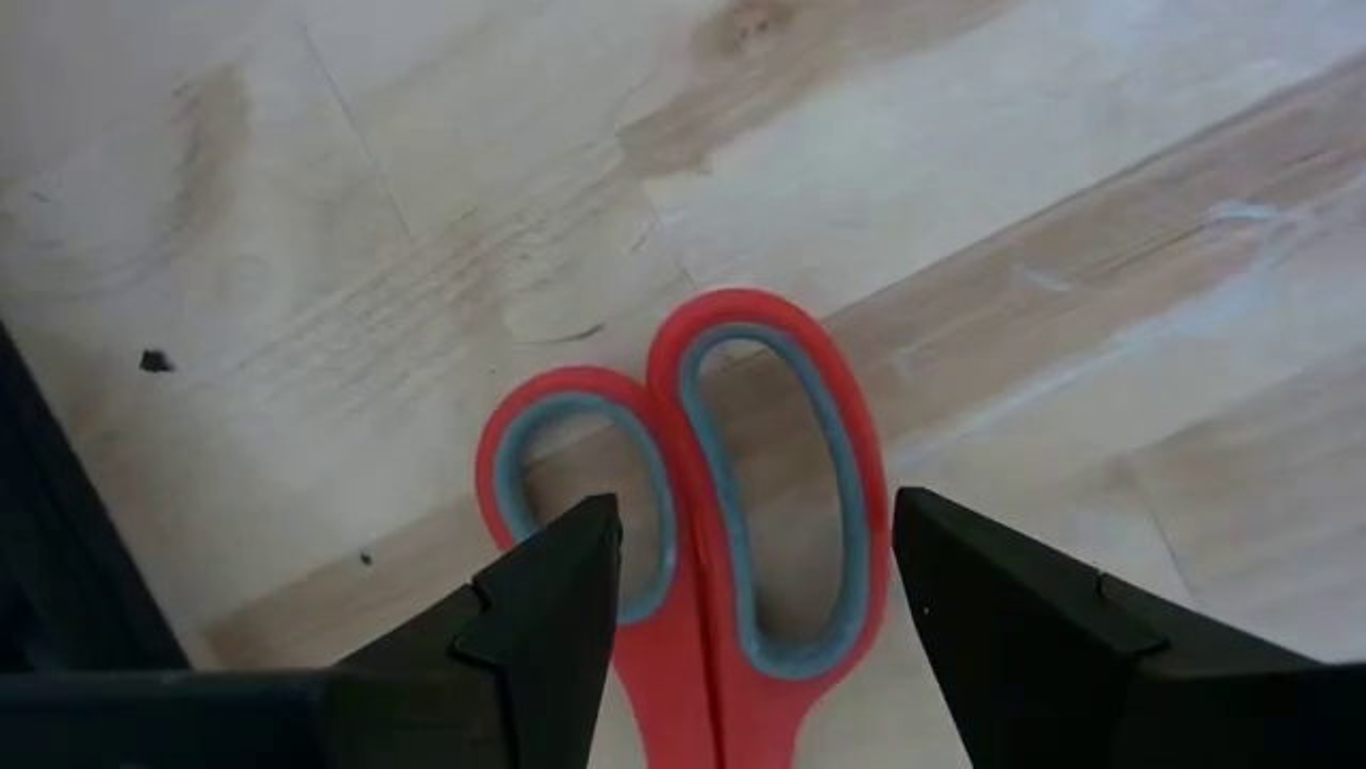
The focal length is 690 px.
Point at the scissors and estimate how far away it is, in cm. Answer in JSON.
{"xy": [722, 684], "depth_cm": 12.4}
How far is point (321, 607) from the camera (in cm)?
13.8
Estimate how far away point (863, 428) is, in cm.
11.7
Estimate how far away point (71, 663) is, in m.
0.12
